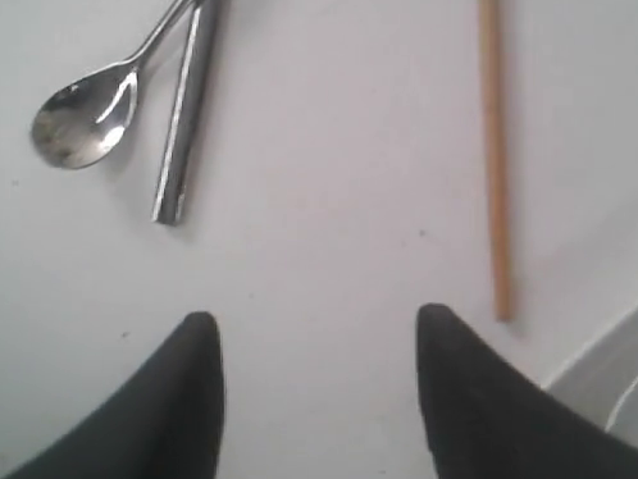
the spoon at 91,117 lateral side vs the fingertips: left
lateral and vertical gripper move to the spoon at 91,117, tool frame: left: 0.081 meters, up: 0.024 meters
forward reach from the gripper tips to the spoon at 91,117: 0.145 meters
